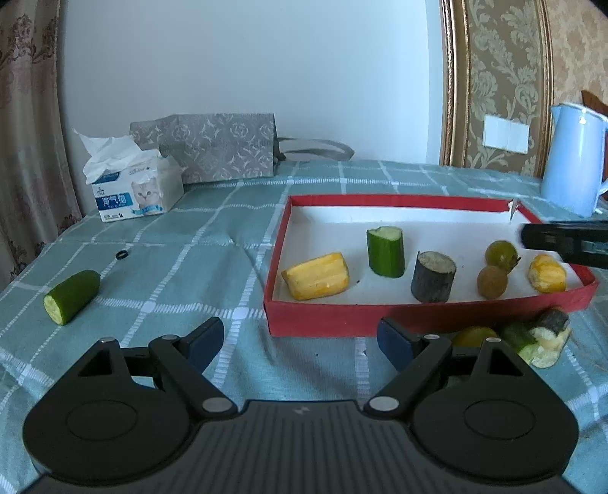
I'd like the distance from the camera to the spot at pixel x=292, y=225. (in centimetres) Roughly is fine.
33 cm
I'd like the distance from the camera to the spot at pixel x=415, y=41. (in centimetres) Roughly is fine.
57 cm
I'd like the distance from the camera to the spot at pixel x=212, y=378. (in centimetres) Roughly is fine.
16 cm
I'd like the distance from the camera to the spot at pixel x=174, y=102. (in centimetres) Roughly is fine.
69 cm
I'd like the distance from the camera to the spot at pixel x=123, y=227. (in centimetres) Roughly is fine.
37 cm
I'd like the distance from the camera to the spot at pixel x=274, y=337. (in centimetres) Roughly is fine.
19 cm
